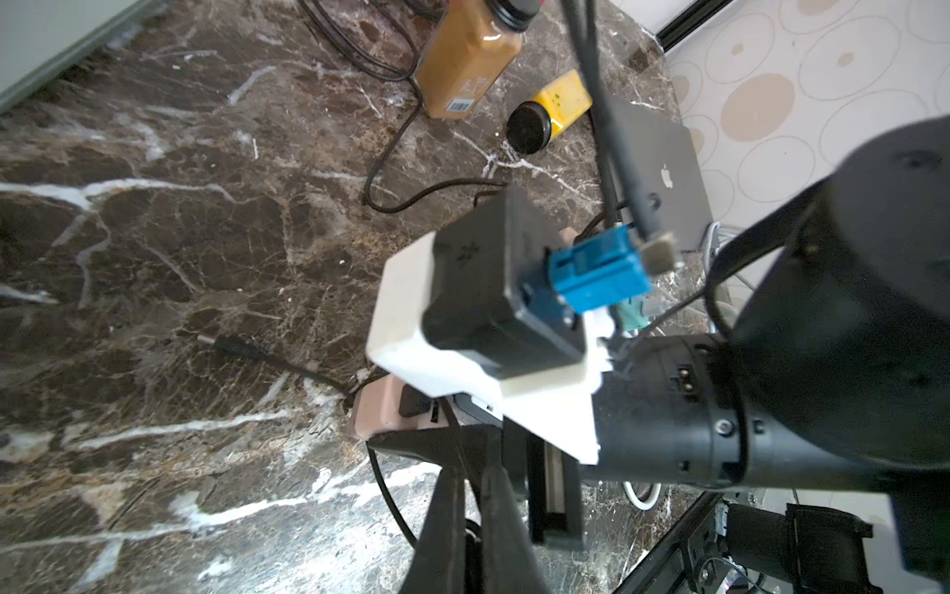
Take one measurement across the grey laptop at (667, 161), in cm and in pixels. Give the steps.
Physical size ≈ 22.2 cm
Opposite edges: (644, 106), (701, 241)
Size in the image = √((701 − 644)² + (241 − 106)²) = 147 px
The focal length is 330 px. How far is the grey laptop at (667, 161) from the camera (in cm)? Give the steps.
Depth = focal length × physical size / size in the image = 330 × 22.2 / 147 = 49.8 cm
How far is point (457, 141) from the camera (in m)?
0.30
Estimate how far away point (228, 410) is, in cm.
17.2
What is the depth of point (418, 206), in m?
0.26
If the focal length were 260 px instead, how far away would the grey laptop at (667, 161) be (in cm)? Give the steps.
Depth = focal length × physical size / size in the image = 260 × 22.2 / 147 = 39.3 cm
